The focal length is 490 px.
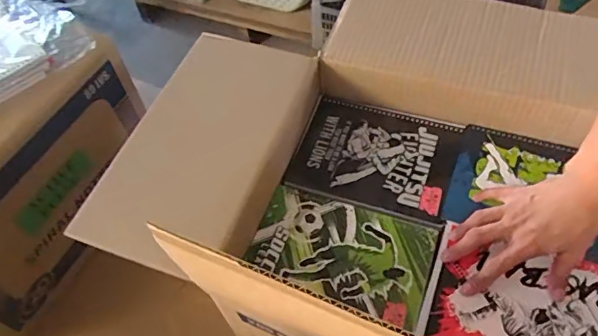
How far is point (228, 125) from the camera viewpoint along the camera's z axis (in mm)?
671

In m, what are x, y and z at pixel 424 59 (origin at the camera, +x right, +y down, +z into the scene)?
(0.165, -0.143, 0.649)

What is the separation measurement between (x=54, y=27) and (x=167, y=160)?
264 mm

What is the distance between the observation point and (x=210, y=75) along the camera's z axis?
2.129 ft

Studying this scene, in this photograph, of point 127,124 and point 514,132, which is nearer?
point 514,132

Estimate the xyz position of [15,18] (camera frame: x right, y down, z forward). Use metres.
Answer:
(-0.406, -0.215, 0.708)

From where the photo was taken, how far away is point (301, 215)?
0.593m

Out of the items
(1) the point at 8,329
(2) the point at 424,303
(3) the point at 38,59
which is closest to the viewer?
(2) the point at 424,303

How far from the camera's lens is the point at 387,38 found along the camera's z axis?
0.672 m

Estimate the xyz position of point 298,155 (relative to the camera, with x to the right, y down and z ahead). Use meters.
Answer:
(0.000, -0.016, 0.647)

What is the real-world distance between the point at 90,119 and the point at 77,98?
0.041 meters

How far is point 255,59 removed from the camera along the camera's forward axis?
667 millimetres

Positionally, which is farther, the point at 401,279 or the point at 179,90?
the point at 179,90

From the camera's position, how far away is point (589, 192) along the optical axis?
456 millimetres

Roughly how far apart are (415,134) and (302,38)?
3.643 feet

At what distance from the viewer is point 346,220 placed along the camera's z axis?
1.913 ft

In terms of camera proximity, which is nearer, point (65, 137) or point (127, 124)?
point (65, 137)

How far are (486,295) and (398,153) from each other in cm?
20.4

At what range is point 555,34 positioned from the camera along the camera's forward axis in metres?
0.646

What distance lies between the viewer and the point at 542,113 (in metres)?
0.593

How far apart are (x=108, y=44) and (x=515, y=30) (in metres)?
0.600

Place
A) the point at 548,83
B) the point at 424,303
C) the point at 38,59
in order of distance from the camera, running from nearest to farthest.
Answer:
the point at 424,303, the point at 548,83, the point at 38,59

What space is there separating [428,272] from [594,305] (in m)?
0.167
